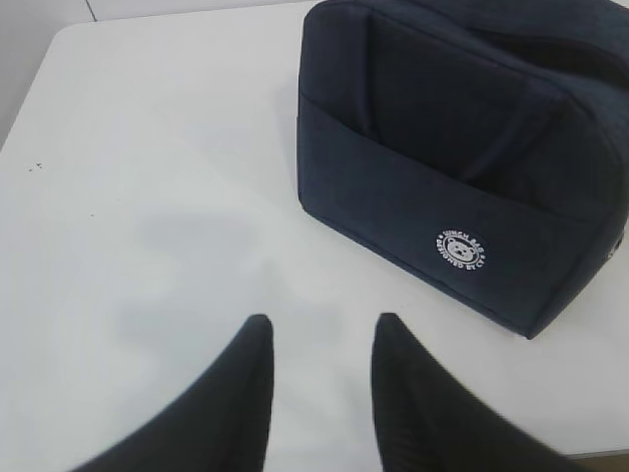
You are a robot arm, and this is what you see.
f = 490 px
Operator: Now find how far the spot at (46,206) is from the small round white badge at (462,252). I need it in mm. Number only.
Robot: 371
Operator: Is the spot at (231,166) farther from the camera than the small round white badge at (462,252), or is it the other way around?
Robot: spot at (231,166)
Operator: Please tell me the depth of the spot at (137,26) as seen from the camera. I need it in mm. Number only.
Robot: 634
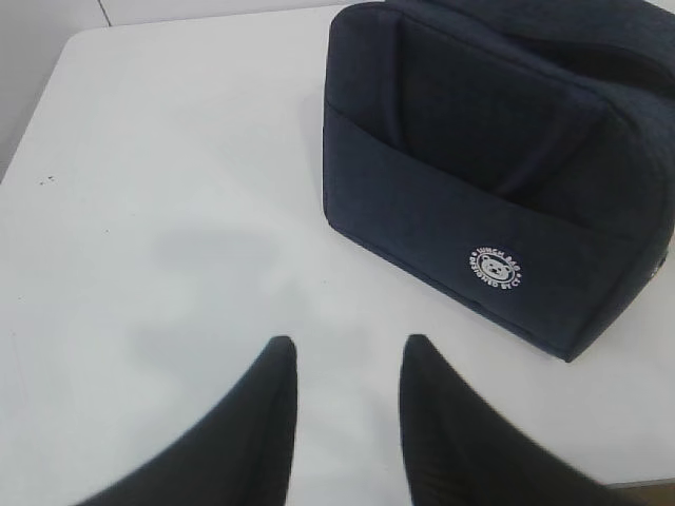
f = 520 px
Operator: Now find how far the bag at (497,137) is from the spot at (366,136). I need it in mm. Number only.
Robot: 91
Operator: Is the bag at (497,137) farther from the camera than the spot at (410,261), or is it the other way around?
Robot: spot at (410,261)
Operator: Please tell me the depth of the spot at (355,363) as seen from the camera. I need it in mm. Number only.
Robot: 360
